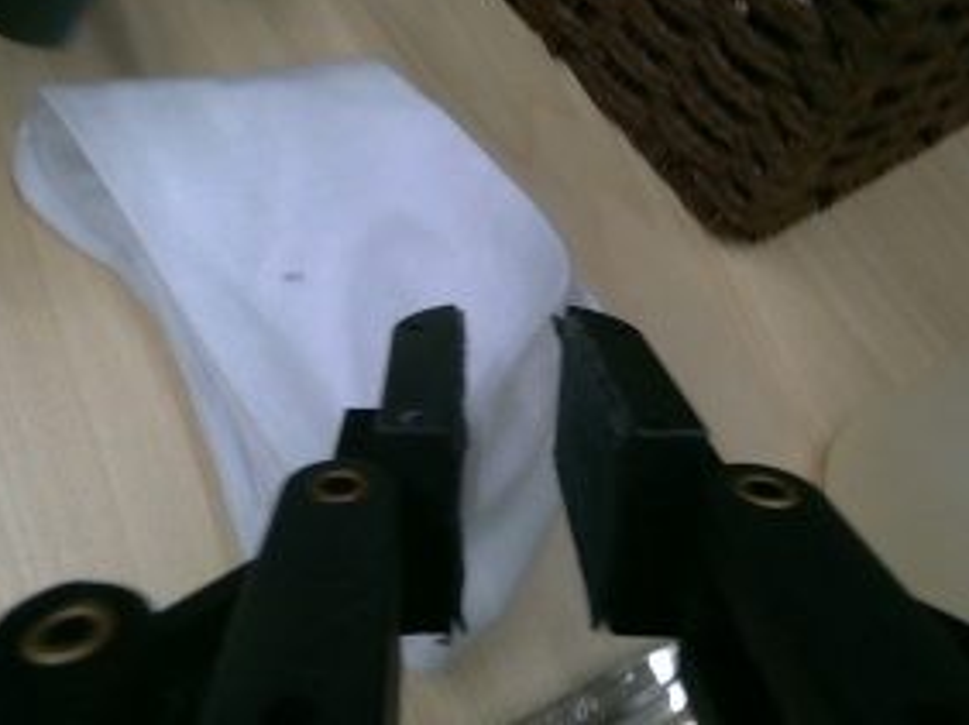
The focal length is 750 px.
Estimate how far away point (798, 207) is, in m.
0.20
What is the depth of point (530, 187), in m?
0.21
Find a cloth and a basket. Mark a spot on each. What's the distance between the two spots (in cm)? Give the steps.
Cloth: pixel (286, 201), depth ≈ 17.4 cm
Basket: pixel (788, 36), depth ≈ 15.8 cm
Gap in the image plane ≈ 11.4 cm
Depth gap = 17.4 − 15.8 = 1.6 cm
Total distance = √(gap in the image plane² + depth gap²) = √(11.4² + 1.6²) = 11.5 cm
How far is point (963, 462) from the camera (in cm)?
13.0
